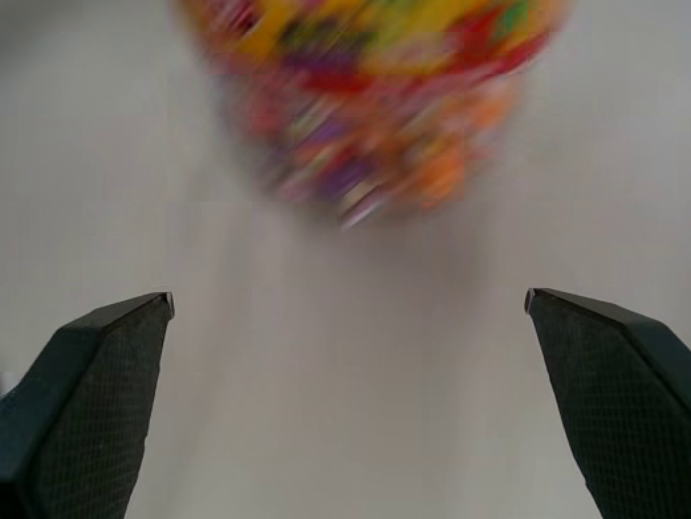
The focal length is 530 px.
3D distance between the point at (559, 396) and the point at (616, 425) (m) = 0.020
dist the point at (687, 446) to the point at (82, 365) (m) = 0.075
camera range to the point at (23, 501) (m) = 0.054
